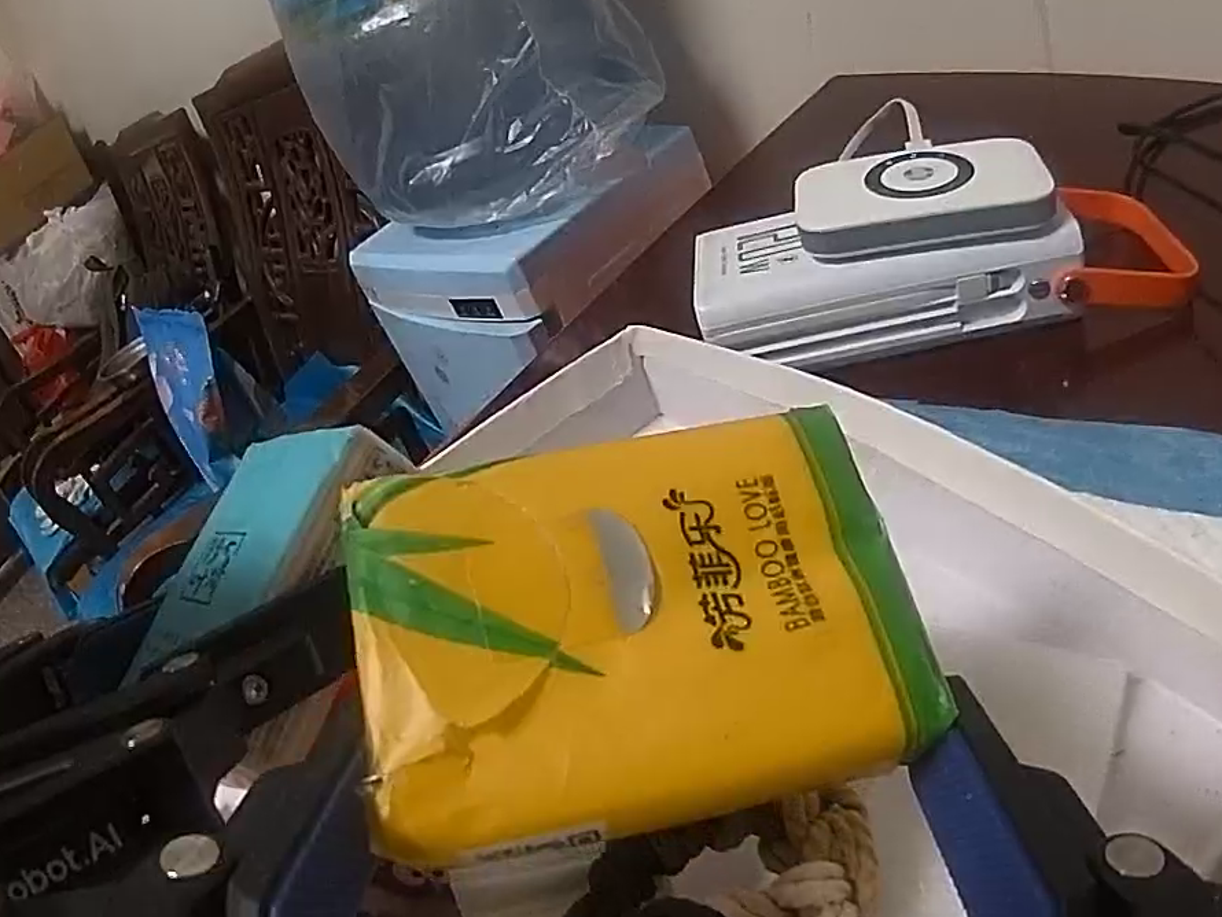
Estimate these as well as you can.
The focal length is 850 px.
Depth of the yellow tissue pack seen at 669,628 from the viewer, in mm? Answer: 103 millimeters
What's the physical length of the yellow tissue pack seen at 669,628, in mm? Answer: 71 millimeters
